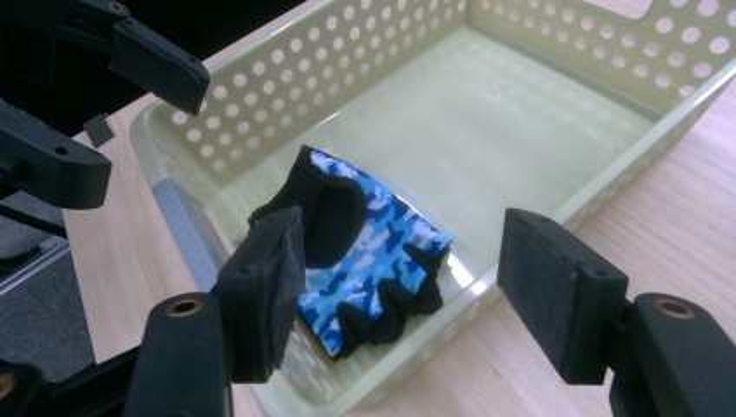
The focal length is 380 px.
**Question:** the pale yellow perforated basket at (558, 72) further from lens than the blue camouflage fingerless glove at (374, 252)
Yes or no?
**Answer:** Yes.

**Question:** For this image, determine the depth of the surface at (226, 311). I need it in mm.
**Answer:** Around 66 millimeters.

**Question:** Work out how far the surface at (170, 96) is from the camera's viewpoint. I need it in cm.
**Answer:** Around 17.2 centimeters.

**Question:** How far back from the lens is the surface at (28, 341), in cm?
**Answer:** Around 104.7 centimeters.

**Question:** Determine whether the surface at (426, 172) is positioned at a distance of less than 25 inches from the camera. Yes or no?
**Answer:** Yes.

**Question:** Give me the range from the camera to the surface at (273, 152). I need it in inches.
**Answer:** Around 11.8 inches.

